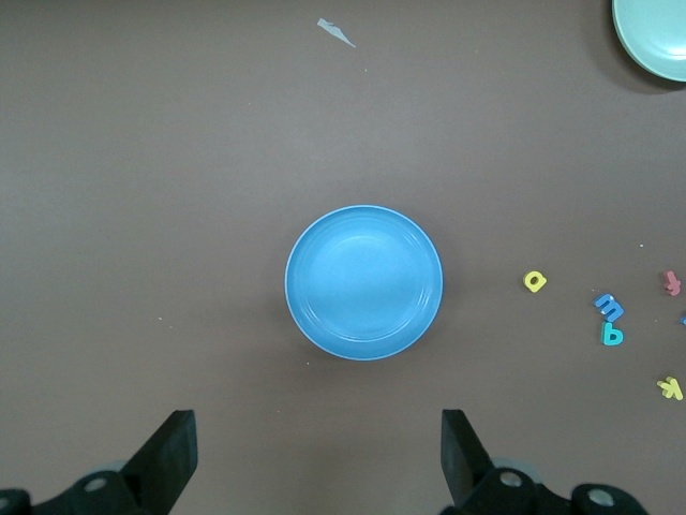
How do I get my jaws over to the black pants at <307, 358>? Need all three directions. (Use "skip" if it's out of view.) skip
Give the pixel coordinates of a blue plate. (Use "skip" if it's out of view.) <363, 282>
